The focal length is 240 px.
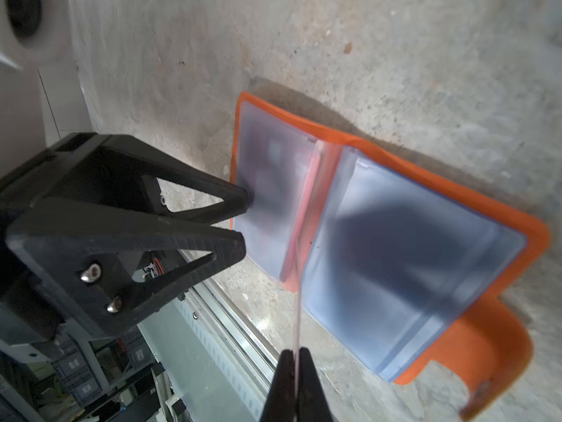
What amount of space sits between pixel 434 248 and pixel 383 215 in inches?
0.86

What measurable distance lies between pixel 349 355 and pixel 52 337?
6.02 inches

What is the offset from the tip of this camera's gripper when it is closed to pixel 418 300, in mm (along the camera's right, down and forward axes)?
(54, -22, 2)

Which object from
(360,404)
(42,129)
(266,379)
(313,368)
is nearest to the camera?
(313,368)

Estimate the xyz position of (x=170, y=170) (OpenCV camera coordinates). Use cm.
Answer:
(-6.1, -2.1, 13.6)

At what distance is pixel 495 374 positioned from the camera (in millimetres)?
83

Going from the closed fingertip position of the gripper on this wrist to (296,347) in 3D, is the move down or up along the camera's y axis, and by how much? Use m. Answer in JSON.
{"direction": "down", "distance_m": 0.038}

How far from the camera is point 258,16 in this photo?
0.132 meters

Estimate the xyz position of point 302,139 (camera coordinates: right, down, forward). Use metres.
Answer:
(0.010, -0.031, 0.115)

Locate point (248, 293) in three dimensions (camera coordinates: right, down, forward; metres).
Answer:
(-0.030, 0.072, 0.217)

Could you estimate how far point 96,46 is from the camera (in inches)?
12.67

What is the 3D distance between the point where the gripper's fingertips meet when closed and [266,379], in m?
0.176

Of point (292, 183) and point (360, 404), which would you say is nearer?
point (292, 183)

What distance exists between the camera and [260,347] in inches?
8.76

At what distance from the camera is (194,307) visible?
0.314 metres

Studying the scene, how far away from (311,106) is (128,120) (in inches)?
11.38

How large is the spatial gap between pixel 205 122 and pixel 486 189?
183 mm

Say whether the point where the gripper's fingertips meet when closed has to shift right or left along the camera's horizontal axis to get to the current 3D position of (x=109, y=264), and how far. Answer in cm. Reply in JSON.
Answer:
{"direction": "left", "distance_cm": 7.9}

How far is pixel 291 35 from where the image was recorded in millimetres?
121

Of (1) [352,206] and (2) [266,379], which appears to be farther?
(2) [266,379]

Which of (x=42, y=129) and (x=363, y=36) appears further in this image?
(x=42, y=129)

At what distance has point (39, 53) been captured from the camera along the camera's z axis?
9.0 centimetres

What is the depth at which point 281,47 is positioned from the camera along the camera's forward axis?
4.97 inches

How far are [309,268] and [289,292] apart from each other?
5.0 centimetres

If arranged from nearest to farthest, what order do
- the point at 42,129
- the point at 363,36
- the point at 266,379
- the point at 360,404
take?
the point at 363,36, the point at 42,129, the point at 360,404, the point at 266,379

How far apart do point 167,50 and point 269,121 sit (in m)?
0.140

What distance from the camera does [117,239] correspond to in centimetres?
9.4
